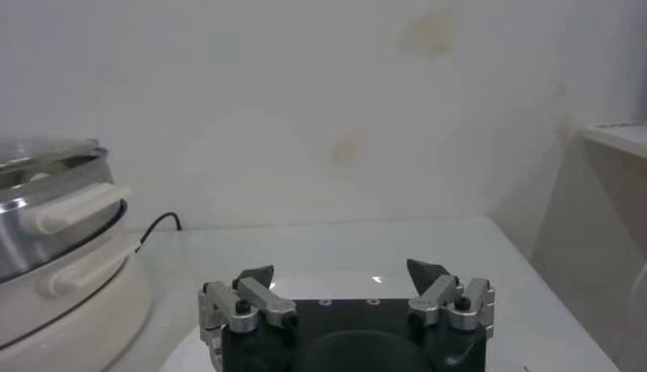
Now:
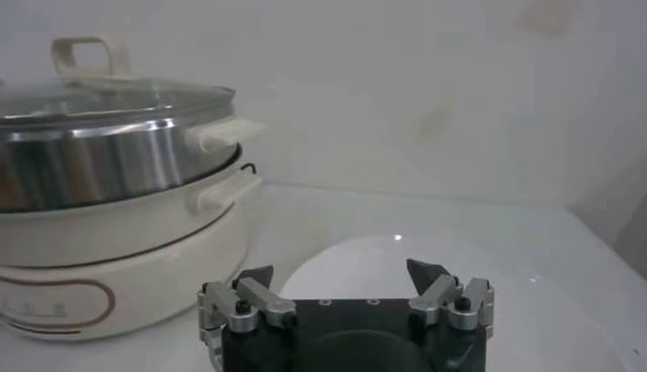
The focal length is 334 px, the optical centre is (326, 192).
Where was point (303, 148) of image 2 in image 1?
[221, 190]
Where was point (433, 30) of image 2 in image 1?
[324, 63]
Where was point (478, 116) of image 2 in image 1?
[384, 139]
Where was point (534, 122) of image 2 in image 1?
[437, 139]
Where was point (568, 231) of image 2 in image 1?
[483, 242]
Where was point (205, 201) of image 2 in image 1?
[59, 285]
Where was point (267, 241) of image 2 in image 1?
[177, 297]
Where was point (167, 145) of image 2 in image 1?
[2, 232]
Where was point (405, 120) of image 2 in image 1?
[316, 151]
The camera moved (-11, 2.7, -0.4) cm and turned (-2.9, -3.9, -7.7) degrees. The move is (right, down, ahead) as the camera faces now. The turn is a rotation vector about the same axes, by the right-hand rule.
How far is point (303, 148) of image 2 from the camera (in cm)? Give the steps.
Match in image 1: (221, 190)
Lens distortion: small
With the camera's turn undone = (221, 190) rotated by (2.9, 3.9, 7.7) degrees = (248, 161)
Parallax in x = 248 − 303 = -55 px
Pixels from centre = 248 − 326 = -78 px
Depth = (focal length × move right − pixels from centre × move ahead) / parallax = (334 × (-11) − (-78) × (-0.4)) / (-55) = (-3674 − 31.2) / (-55) = -3705.2 / (-55) = 67.4 cm
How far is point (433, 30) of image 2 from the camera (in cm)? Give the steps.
Match in image 1: (324, 63)
Lens distortion: small
With the camera's turn undone = (324, 63) rotated by (2.9, 3.9, 7.7) degrees = (366, 45)
Parallax in x = 366 − 433 = -67 px
Pixels from centre = 366 − 326 = 40 px
Depth = (focal length × move right − pixels from centre × move ahead) / parallax = (334 × (-11) − 40 × (-0.4)) / (-67) = (-3674 − (-16)) / (-67) = -3658 / (-67) = 54.6 cm
